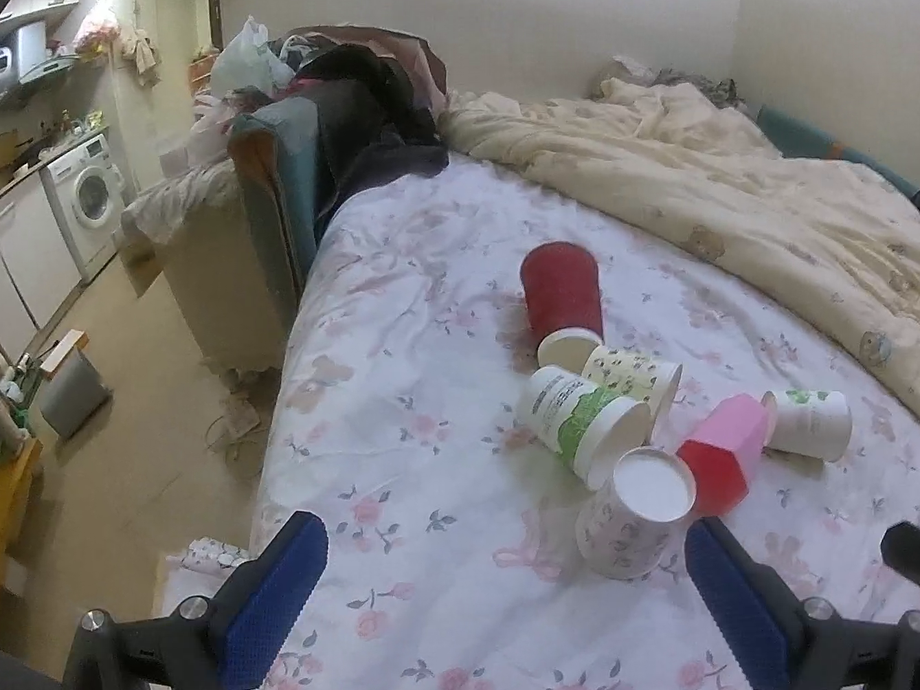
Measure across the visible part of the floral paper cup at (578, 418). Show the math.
Real size: about 5.8 cm
Opposite edges: (550, 448), (607, 389)
Size in pixels = sqrt((607 - 550)^2 + (448 - 389)^2) = 82 px
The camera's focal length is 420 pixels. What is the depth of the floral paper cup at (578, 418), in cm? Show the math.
Distance from the camera = focal length * real size / size in pixels = 420 * 5.8 / 82 = 29.7 cm
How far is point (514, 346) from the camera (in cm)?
41.2
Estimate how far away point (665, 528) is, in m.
0.225
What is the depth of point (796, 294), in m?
0.461
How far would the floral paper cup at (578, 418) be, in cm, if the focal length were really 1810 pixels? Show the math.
Distance from the camera = focal length * real size / size in pixels = 1810 * 5.8 / 82 = 128.0 cm
